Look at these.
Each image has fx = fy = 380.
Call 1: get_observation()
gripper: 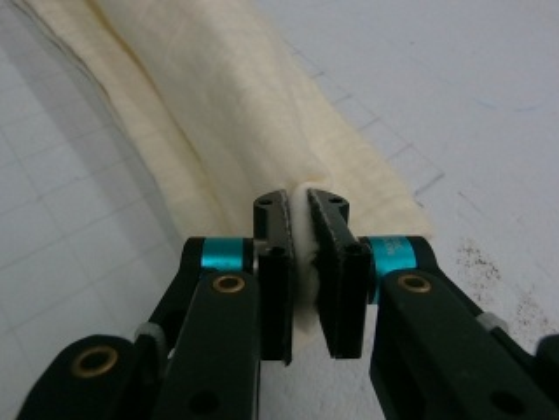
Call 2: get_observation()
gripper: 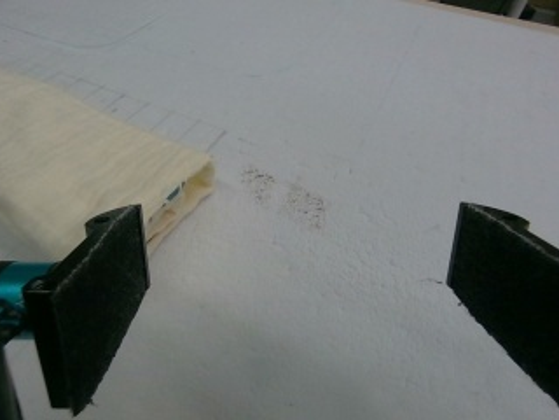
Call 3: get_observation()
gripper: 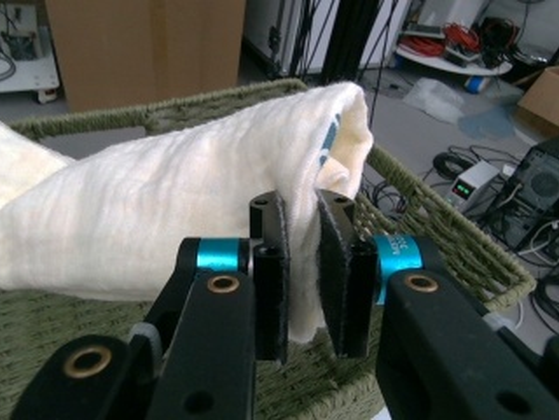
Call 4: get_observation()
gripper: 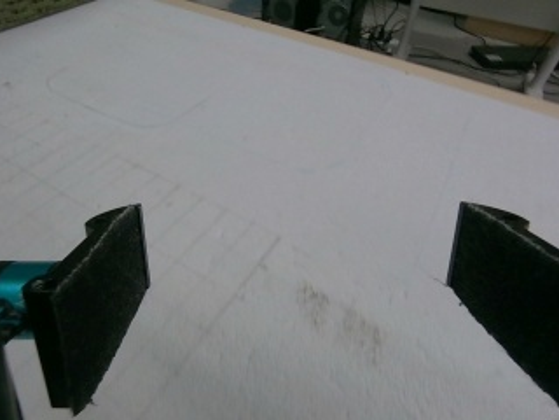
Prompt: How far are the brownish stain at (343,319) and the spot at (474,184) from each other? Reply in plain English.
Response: Somewhere around 153mm.

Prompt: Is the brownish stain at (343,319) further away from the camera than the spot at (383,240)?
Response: No.

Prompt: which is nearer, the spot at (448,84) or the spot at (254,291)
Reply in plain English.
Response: Should be the spot at (254,291).

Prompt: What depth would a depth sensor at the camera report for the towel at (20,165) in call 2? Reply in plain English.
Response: Roughly 171mm from the viewpoint.

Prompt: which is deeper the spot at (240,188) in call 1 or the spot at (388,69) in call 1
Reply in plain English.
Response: I'd go with the spot at (388,69) in call 1.

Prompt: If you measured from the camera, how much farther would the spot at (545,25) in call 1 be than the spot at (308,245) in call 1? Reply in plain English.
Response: 187mm behind.

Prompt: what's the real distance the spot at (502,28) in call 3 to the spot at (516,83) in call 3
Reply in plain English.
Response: About 402mm.

